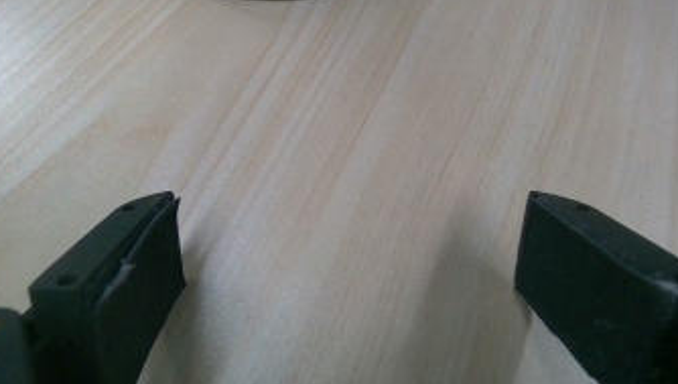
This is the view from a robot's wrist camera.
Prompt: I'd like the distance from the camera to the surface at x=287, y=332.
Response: approximately 3.7 in

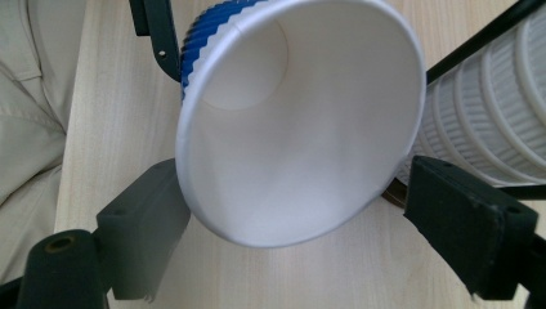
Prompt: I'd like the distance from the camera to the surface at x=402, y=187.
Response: approximately 7.8 in

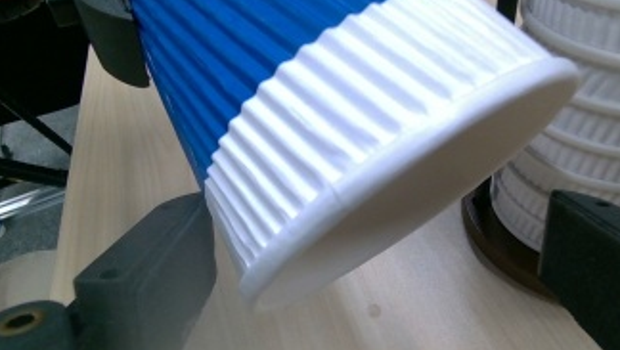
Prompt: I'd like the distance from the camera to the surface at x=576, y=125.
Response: approximately 4.9 in

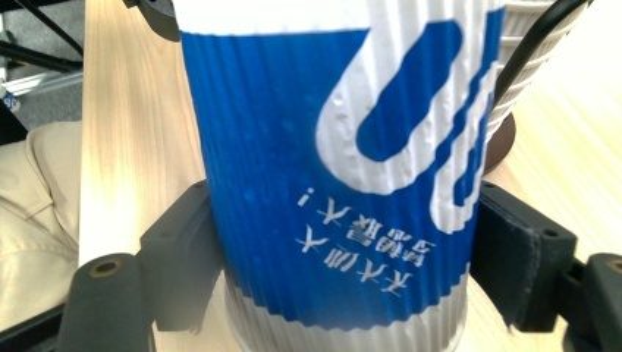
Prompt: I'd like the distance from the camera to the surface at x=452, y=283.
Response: approximately 2.7 in

